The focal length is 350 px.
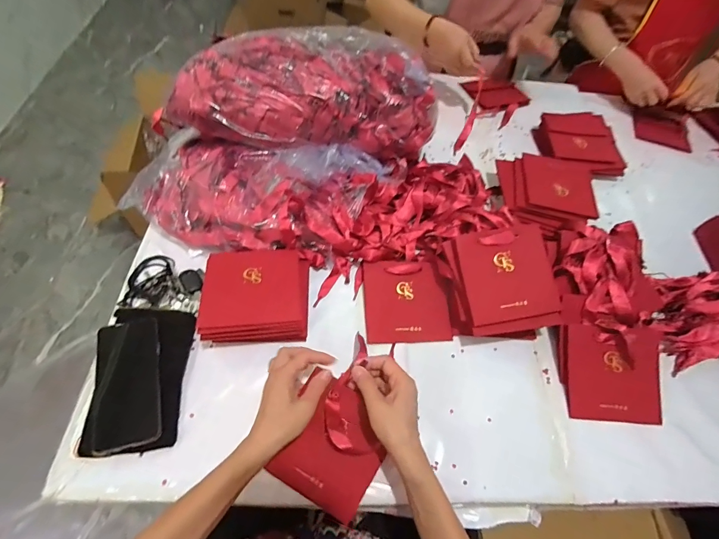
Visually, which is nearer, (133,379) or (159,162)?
(133,379)

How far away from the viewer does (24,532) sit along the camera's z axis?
102.3 cm

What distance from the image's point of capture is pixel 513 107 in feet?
2.914

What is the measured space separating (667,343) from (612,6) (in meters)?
0.846

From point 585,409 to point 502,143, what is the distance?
594 mm

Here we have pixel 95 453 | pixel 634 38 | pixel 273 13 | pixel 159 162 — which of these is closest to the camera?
pixel 95 453

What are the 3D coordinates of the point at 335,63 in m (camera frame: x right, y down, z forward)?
(-0.040, -0.346, 0.598)

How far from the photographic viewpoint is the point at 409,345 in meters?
0.562

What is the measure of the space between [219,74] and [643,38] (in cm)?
102.4

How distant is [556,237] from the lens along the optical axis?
24.00 inches

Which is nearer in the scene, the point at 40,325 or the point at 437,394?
the point at 437,394

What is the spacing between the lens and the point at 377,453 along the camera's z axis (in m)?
0.453

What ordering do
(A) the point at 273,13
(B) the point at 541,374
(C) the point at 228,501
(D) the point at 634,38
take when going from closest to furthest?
(C) the point at 228,501 → (B) the point at 541,374 → (D) the point at 634,38 → (A) the point at 273,13

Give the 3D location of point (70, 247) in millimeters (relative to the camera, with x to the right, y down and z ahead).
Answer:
(-1232, -93, 1512)

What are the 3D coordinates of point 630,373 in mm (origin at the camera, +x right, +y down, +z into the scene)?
(406, 157, 533)

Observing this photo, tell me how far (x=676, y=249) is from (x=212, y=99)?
0.975 metres

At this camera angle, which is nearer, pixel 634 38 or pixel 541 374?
pixel 541 374

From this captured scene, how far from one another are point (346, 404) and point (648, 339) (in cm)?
46.5

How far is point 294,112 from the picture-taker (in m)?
0.611

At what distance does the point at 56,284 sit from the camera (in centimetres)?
143.6

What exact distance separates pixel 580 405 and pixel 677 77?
3.156ft

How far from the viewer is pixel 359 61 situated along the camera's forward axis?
0.610 m

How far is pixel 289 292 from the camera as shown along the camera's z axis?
0.528m
